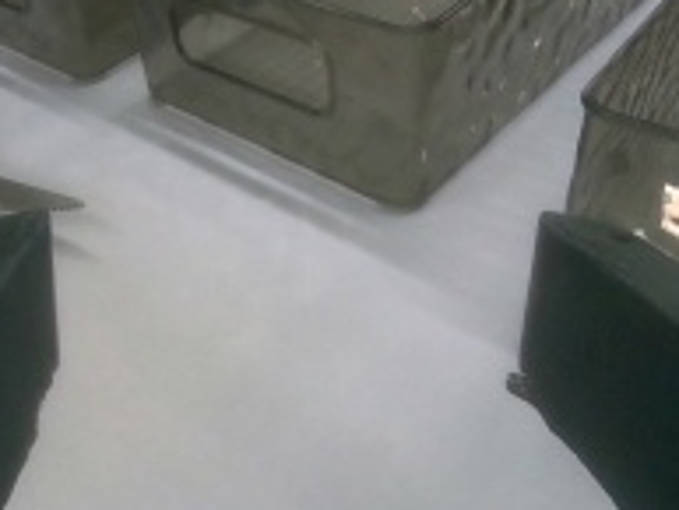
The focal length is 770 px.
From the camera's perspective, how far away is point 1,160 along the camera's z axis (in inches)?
12.66

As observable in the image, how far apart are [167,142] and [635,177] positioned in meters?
0.195

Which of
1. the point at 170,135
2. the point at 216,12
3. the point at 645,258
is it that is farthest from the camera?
the point at 170,135

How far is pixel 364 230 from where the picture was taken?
0.288m

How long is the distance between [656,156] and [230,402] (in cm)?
13.4

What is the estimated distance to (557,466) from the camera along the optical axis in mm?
220

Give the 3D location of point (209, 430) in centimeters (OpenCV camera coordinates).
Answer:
(-3.9, 5.2, 22.5)

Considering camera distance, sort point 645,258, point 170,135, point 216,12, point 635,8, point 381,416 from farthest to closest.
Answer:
point 635,8 > point 170,135 > point 216,12 > point 381,416 > point 645,258

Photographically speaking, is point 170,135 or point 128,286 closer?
point 128,286

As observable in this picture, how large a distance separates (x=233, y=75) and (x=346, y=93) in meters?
0.058

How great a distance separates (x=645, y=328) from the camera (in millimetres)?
82

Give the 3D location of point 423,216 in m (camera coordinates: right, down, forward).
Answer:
(0.030, -0.015, 0.293)

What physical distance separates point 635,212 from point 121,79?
0.824ft

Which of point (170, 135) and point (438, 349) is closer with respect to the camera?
point (438, 349)

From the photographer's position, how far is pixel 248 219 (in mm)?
292

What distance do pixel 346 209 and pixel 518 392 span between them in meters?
0.096

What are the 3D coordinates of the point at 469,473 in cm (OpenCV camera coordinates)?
(3.4, 5.9, 21.8)

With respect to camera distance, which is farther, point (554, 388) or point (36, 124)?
point (36, 124)

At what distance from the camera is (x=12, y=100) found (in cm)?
35.8

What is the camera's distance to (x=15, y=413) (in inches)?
3.17

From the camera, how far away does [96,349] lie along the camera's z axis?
24.6 cm

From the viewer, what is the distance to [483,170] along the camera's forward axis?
0.312 metres

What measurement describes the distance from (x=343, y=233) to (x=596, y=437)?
200 mm
